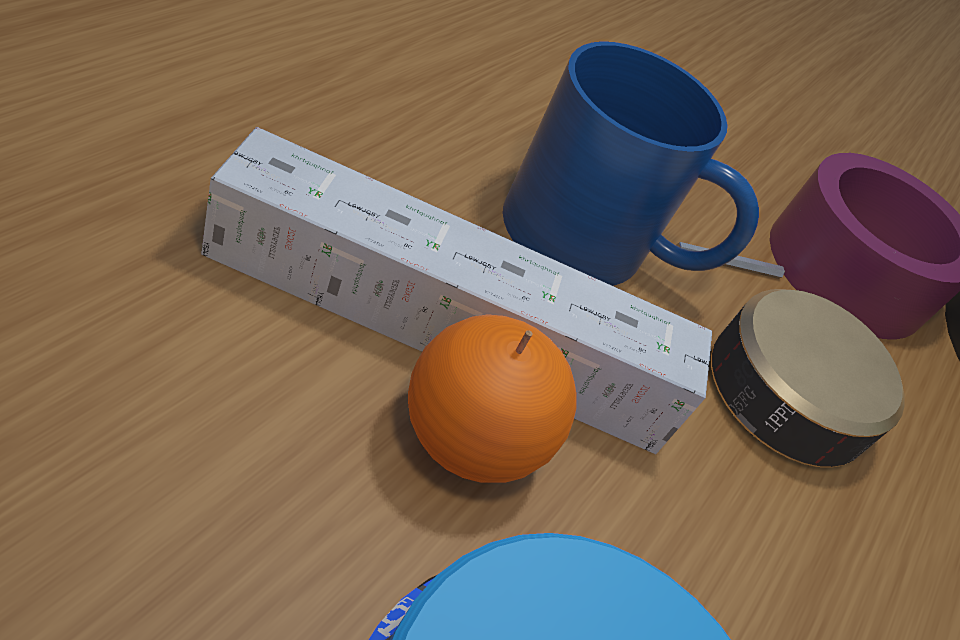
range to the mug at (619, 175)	375 mm
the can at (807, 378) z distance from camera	379 mm
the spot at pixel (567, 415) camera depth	307 mm
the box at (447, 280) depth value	333 mm
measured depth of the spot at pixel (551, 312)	340 mm
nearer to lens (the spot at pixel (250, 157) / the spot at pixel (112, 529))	the spot at pixel (112, 529)
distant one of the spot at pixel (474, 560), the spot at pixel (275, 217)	the spot at pixel (275, 217)
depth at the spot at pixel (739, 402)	389 mm
